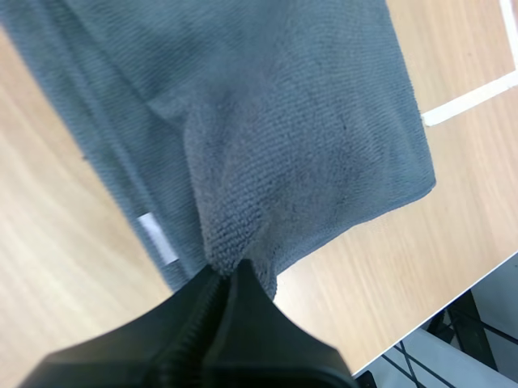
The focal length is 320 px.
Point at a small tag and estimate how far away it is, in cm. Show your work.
Pixel: (146, 220)
Edge pixels: (144, 214), (173, 262)
Span in pixels = sqrt((173 - 144)^2 + (262 - 214)^2) = 56 px
Physical span: about 3.2 cm
Distance from the camera = focal length * physical span / span in pixels = 320 * 3.2 / 56 = 18.3 cm
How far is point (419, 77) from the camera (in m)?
0.234
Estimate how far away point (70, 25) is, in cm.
15.0
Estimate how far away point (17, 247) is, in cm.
15.5
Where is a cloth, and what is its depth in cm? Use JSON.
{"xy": [157, 84], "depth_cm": 16.1}
